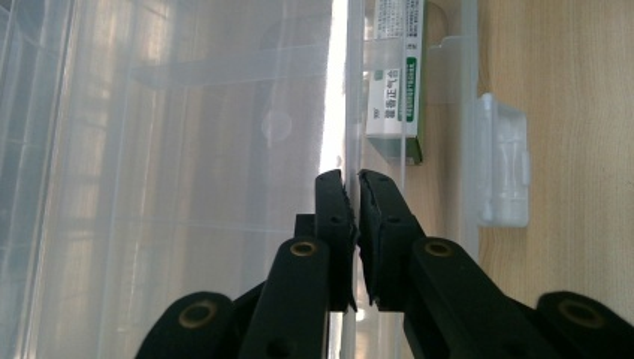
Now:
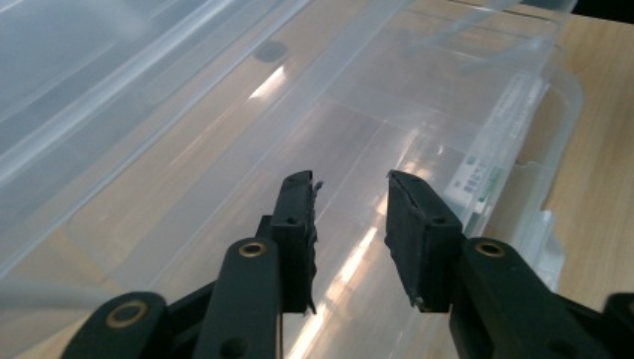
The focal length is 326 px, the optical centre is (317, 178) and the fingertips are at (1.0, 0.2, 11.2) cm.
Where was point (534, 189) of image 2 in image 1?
[463, 72]
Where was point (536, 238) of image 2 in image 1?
[485, 135]
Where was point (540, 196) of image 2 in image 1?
[472, 79]
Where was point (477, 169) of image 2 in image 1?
[390, 82]
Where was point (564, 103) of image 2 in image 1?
out of view
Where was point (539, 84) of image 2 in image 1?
out of view
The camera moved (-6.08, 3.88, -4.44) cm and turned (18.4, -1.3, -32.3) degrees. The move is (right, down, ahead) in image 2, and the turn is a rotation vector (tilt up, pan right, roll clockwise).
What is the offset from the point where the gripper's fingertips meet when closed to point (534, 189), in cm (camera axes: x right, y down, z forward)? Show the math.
In image 1: (463, 72)
Lens distortion: small
With the camera's turn undone = (463, 72) rotated by (-18.4, 1.3, 32.3) degrees = (476, 269)
Shift in y = 269 - 189 = 80 px
Pixels from centre = 269 - 178 = 91 px
Depth = (focal length · move down - pixels from centre · move ahead) / shift = (326 · 3.88 - 91 · (-4.44)) / 80 = (1264.88 - (-404.04)) / 80 = 1668.92 / 80 = 20.9 cm
Right of the camera ≈ 14.1 cm
Down from the camera ≈ 0.7 cm
Offset = (right, down, depth) - fingertips = (14.1, 0.7, 20.9) - (1.0, 0.2, 11.2) = (13.1, 0.5, 9.7) cm
Between the fingers? no
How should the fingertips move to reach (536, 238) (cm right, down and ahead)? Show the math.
In image 1: (485, 135)
Lens distortion: small
With the camera's turn undone = (485, 135) rotated by (-18.4, 1.3, 32.3) degrees = (471, 342)
Shift in y = 342 - 238 = 104 px
Pixels from centre = 342 - 178 = 164 px
Depth = (focal length · move down - pixels from centre · move ahead) / shift = (326 · 3.88 - 164 · (-4.44)) / 104 = (1264.88 - (-728.16)) / 104 = 1993.04 / 104 = 19.2 cm
Right of the camera ≈ 13.1 cm
Down from the camera ≈ 3.6 cm
Offset = (right, down, depth) - fingertips = (13.1, 3.6, 19.2) - (1.0, 0.2, 11.2) = (12.1, 3.4, 8.0) cm
Between the fingers? no
